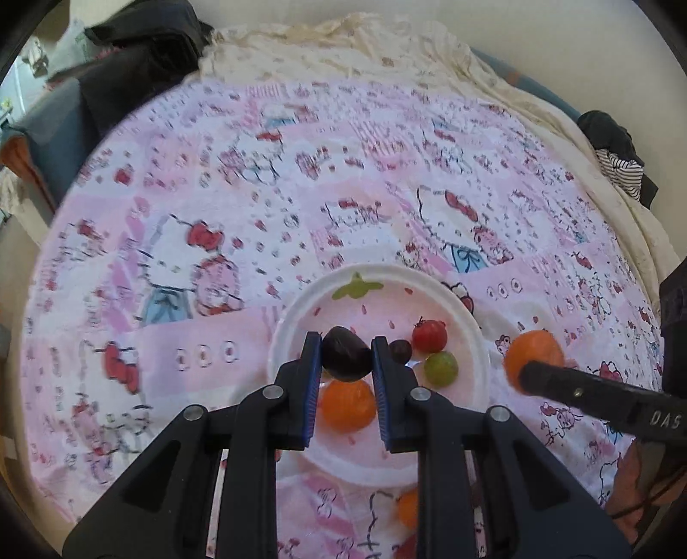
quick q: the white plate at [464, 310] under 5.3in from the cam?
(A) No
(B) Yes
A
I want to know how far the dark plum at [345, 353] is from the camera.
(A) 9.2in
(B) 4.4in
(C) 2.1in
B
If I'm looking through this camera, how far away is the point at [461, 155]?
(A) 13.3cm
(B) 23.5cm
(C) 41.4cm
C
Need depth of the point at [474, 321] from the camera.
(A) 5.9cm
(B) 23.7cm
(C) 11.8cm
B
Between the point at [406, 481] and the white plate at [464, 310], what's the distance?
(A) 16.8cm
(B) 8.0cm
A
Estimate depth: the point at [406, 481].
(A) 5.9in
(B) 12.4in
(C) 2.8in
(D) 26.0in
A
